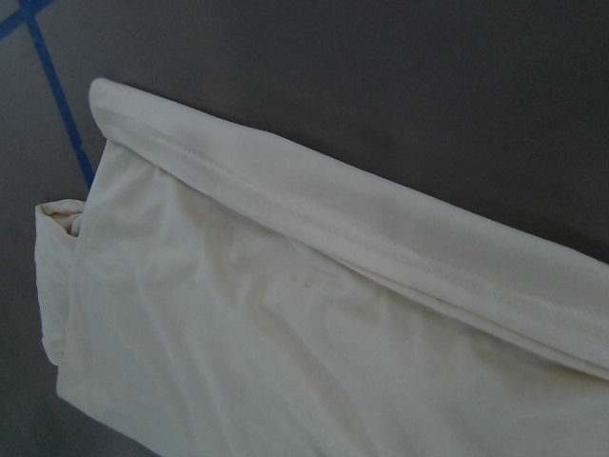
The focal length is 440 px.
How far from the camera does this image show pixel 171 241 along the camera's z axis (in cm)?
29.8

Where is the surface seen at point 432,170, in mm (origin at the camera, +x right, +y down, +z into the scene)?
(69, -30, 238)

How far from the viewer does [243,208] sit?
10.42 inches

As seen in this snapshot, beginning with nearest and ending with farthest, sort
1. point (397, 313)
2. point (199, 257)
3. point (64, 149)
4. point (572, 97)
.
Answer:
point (572, 97) → point (397, 313) → point (199, 257) → point (64, 149)

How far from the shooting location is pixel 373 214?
24.2 centimetres

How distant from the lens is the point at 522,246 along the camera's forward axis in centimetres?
21.3

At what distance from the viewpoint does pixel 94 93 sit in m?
0.29

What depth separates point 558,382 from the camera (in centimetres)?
22.0

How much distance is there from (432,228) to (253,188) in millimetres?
104

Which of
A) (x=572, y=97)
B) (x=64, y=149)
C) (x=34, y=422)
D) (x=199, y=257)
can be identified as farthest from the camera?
(x=34, y=422)

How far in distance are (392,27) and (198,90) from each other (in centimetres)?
12.5

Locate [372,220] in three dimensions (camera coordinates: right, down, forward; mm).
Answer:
(37, -4, 242)

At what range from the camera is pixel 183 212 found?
0.29m

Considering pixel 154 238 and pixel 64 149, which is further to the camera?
pixel 64 149

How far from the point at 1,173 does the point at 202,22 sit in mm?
227

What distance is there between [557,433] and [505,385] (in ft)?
0.10

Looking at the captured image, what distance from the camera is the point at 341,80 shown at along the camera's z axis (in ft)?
0.80

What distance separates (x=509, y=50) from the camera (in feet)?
0.69

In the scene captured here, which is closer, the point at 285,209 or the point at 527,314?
the point at 527,314

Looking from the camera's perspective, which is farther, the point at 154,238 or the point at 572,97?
the point at 154,238

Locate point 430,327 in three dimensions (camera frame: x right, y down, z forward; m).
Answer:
(0.070, 0.056, 0.245)

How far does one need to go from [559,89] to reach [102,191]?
282 millimetres

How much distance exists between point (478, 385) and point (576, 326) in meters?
0.06
